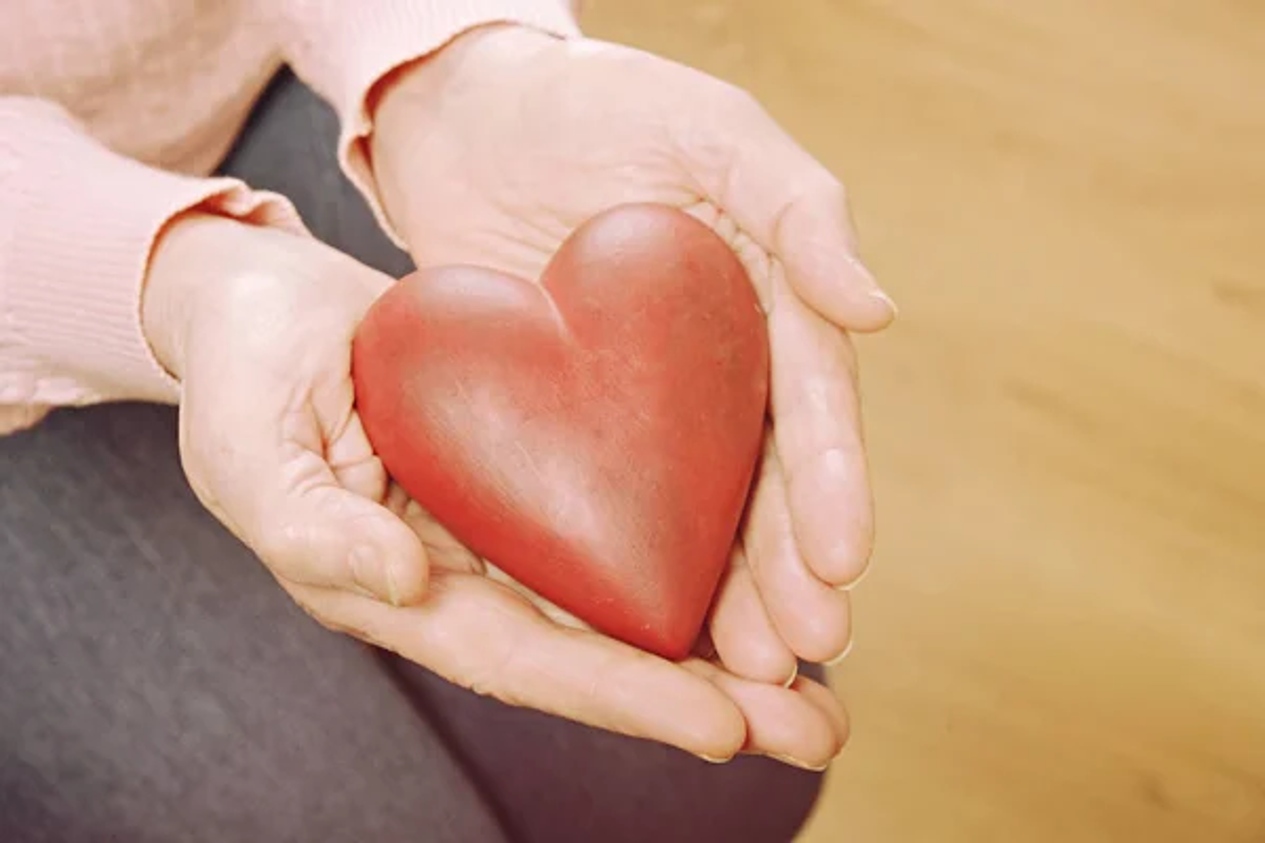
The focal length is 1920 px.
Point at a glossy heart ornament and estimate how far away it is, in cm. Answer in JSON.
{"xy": [580, 416], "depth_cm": 42.1}
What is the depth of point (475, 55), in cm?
49.8
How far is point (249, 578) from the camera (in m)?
0.476
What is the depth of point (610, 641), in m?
0.417
